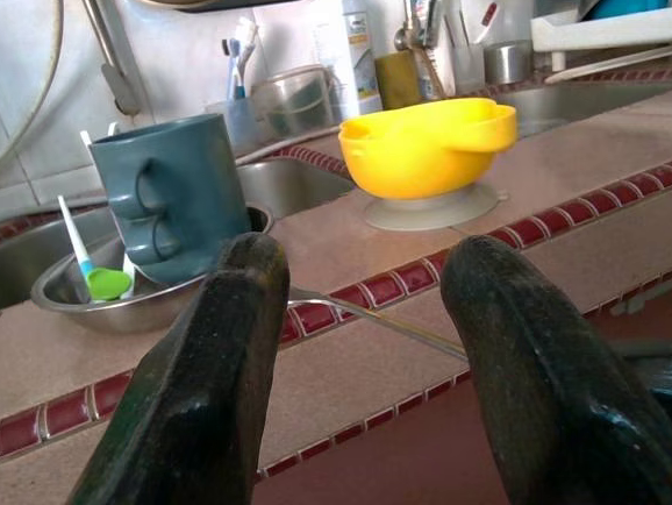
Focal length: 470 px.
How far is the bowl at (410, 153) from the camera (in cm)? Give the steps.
Physical size ≈ 10.7 cm
Endpoints: (347, 165), (517, 133)
Apparent size = √((517 − 347)² + (165 − 133)²) = 173 px
Distance from the camera = focal length × physical size / apparent size = 470 × 10.7 / 173 = 29.1 cm
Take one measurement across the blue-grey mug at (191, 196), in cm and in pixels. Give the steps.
Physical size ≈ 7.9 cm
Endpoints: (114, 217), (240, 184)
Apparent size = √((240 − 114)² + (217 − 184)²) = 130 px
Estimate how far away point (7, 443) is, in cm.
19.5
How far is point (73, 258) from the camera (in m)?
0.305
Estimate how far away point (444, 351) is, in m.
0.268
